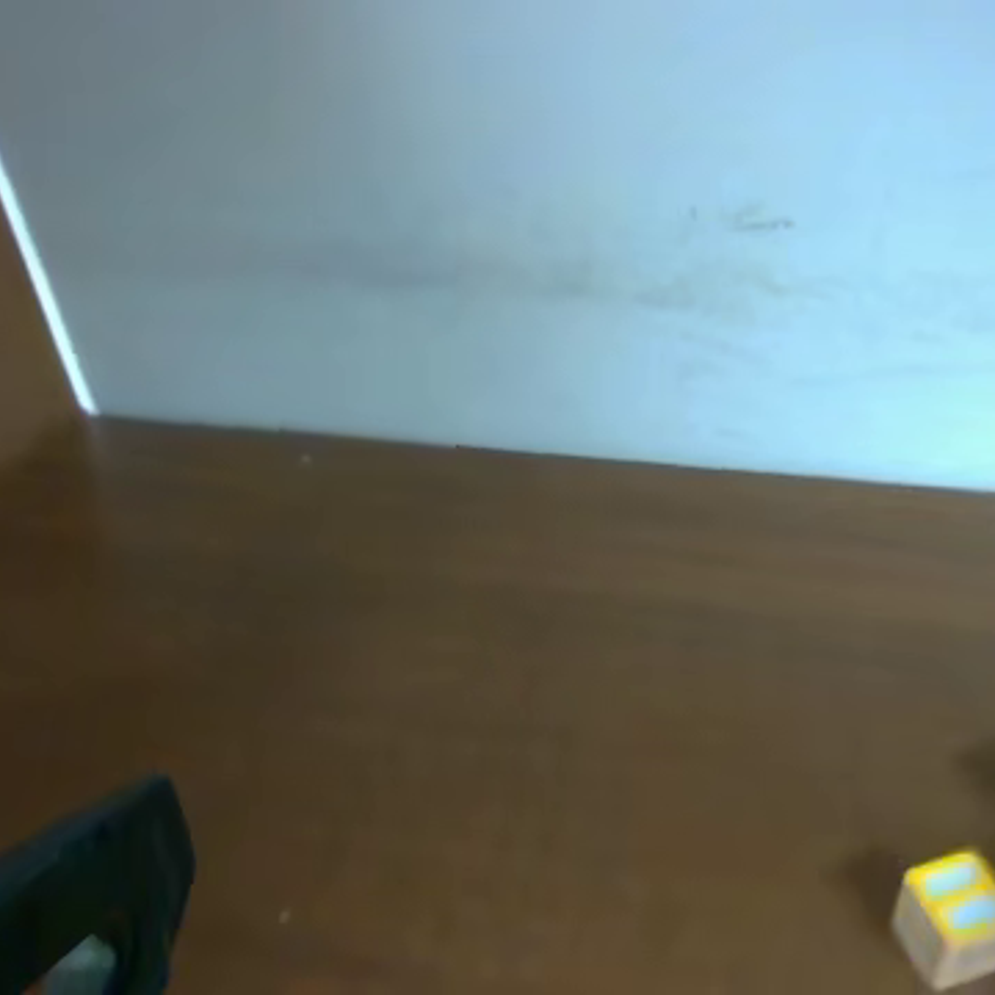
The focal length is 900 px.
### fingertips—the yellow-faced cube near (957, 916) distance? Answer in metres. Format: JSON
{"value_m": 0.269}

